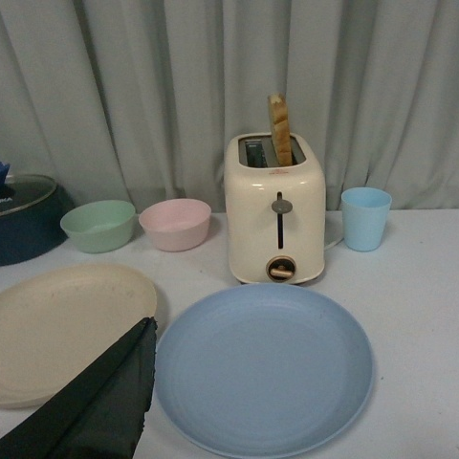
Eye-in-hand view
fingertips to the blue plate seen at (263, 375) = 1.1 centimetres left, 25.7 centimetres down and 19.4 centimetres forward
